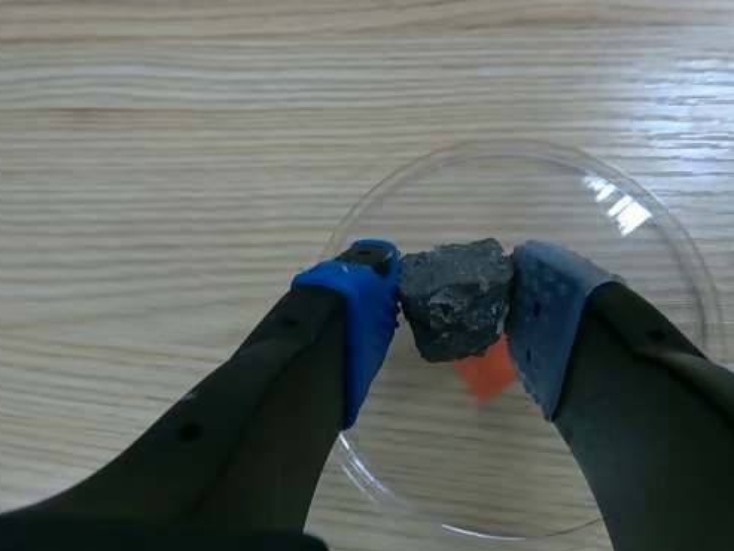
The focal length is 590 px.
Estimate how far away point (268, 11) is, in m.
0.161
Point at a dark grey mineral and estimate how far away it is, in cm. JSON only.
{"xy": [453, 286], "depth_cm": 12.7}
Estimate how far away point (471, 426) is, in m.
0.140
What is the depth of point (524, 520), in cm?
13.6
